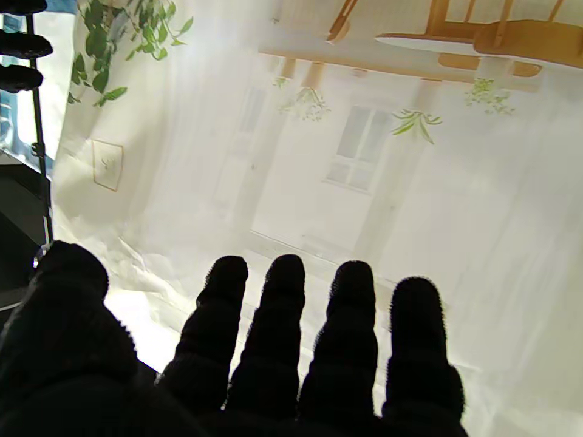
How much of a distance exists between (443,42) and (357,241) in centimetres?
36.7

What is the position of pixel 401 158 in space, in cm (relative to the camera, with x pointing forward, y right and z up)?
(62.3, 19.1, 10.5)

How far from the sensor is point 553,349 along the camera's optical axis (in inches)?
22.31

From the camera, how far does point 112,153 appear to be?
0.84m

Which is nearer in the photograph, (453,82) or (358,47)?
(453,82)

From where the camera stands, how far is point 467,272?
1.944ft

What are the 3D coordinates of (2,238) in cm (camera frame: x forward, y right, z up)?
(321.2, -314.5, -21.4)

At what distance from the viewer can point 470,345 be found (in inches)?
23.31

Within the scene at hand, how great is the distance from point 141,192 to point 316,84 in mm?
497

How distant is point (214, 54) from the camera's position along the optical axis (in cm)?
72.8

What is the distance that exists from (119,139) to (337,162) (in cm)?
56.9

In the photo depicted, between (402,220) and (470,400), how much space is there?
0.33m

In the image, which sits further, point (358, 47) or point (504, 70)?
point (358, 47)

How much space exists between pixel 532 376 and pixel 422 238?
10.76 inches

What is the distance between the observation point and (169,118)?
2.558ft

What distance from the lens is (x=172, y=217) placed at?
30.98 inches

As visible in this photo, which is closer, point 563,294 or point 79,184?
point 563,294

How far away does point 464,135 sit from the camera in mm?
594

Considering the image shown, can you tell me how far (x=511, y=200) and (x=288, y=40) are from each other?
50.3cm

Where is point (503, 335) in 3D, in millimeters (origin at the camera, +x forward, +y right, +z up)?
(581, 344, -193)

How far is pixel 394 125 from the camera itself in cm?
62.9
